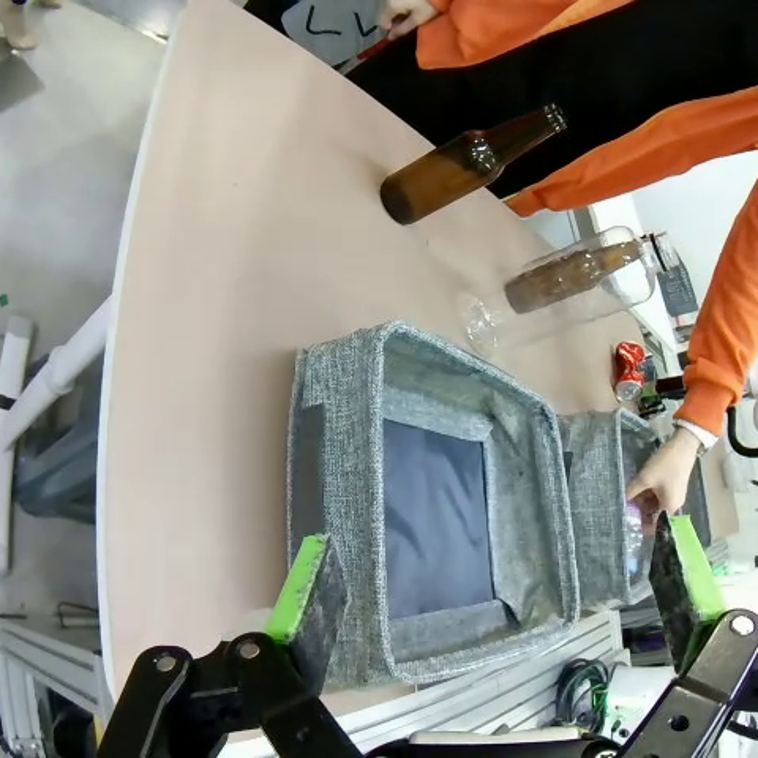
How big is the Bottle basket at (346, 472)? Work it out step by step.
Actual span ~ 22.2 cm
Edges: (405, 324), (446, 677)
Span in pixels = sqrt((446 - 405)**2 + (677 - 324)**2) = 355 px
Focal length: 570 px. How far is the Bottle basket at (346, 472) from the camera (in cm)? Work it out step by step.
Distance = focal length * actual span / span in pixels = 570 * 22.2 / 355 = 35.6 cm
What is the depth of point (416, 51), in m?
0.729
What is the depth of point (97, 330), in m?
0.539
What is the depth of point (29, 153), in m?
1.043
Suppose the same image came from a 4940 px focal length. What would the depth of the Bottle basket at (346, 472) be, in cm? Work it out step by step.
Distance = focal length * actual span / span in pixels = 4940 * 22.2 / 355 = 308.9 cm
